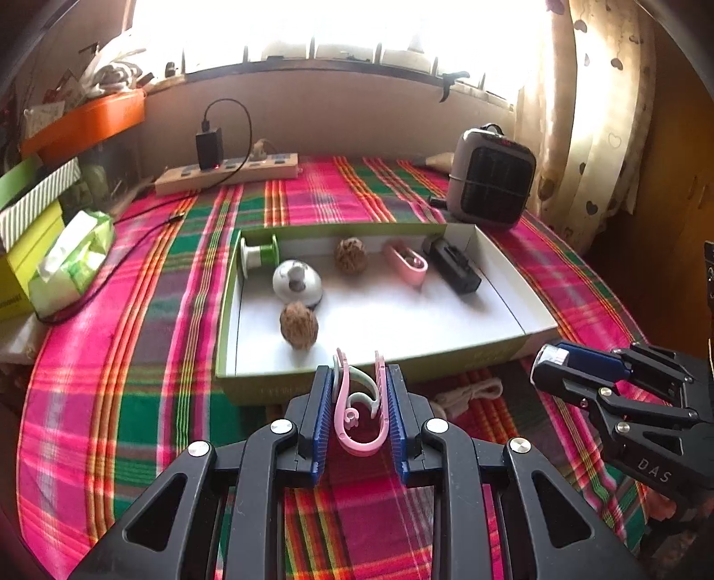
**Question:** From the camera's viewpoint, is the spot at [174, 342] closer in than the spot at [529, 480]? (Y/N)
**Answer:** N

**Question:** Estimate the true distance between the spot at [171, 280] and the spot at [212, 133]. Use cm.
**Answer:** 27.6 centimeters

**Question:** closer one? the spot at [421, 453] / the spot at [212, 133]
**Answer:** the spot at [421, 453]

